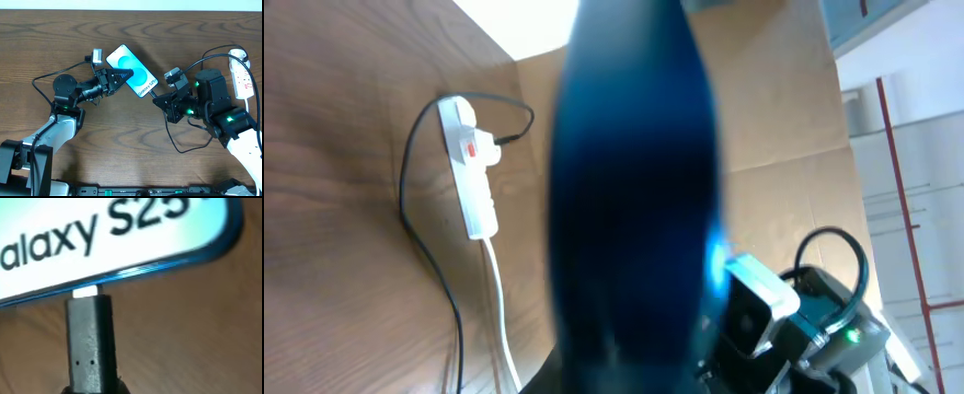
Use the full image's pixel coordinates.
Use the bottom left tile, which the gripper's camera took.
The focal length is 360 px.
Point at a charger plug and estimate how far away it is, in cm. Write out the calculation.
Position in the image: (90, 349)
Endpoints: (67, 343), (113, 341)
Apparent span = √((113 - 67)² + (343 - 341)²) = 46 px
Actual span ≈ 1.2 cm
Depth = focal length × actual span / apparent span = 360 × 1.2 / 46 = 9.4 cm
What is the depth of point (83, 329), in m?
0.09
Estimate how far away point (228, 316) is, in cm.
28.8
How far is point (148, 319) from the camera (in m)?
0.32
